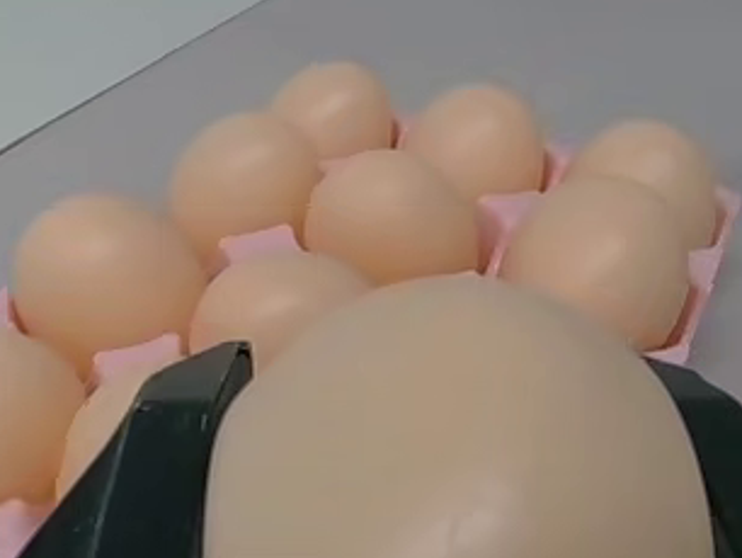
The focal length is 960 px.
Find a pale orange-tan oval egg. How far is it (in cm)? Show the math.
Pixel: (384, 214)
Opposite edges: (303, 231), (468, 202)
Apparent size = √((468 - 303)² + (231 - 202)²) = 168 px
Real size ≈ 3.9 cm
Distance from the camera = focal length · real size / apparent size = 960 · 3.9 / 168 = 22.3 cm
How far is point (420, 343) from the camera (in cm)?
7.1
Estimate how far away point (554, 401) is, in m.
0.067
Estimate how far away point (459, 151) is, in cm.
25.1
